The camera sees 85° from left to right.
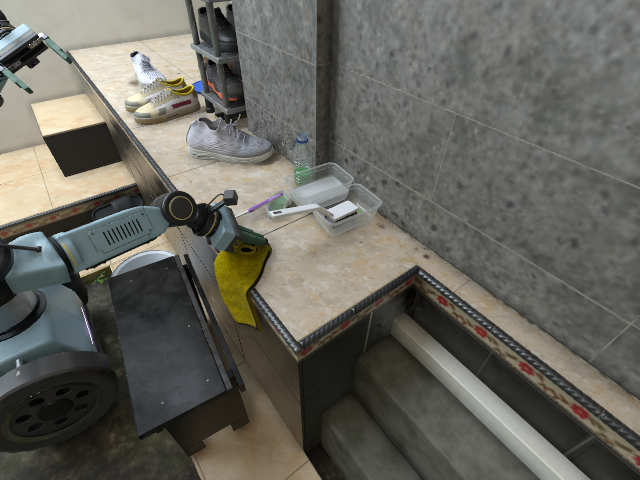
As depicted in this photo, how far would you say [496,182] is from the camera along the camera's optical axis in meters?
0.632

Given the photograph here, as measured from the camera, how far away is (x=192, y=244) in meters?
1.178

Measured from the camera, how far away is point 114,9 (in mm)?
2037

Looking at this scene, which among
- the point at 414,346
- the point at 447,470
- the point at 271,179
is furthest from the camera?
the point at 271,179

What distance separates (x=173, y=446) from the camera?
112.2 centimetres

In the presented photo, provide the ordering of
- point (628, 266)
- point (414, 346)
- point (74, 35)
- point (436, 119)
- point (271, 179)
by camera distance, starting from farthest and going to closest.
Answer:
point (74, 35) → point (271, 179) → point (414, 346) → point (436, 119) → point (628, 266)

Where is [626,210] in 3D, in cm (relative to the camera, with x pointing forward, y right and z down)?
(49.0, 43.3, -4.2)

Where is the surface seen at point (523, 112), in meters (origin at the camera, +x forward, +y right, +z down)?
(0.547, 0.320, -0.201)

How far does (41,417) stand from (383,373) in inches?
39.34

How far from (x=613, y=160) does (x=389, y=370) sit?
2.051 ft

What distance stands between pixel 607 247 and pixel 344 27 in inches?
26.17

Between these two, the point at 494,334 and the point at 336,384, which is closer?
the point at 494,334

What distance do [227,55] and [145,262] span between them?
94.0 centimetres

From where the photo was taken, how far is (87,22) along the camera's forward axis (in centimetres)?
199.7

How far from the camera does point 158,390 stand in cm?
85.5

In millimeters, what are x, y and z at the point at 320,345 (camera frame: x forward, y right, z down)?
(716, 1, 218)

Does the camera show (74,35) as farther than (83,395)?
Yes

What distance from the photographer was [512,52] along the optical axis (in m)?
0.525

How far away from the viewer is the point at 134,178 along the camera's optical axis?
1.882 metres

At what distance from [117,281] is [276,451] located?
0.729 metres

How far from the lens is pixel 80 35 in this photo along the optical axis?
200.9 centimetres

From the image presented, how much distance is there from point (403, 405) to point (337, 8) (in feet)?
2.979
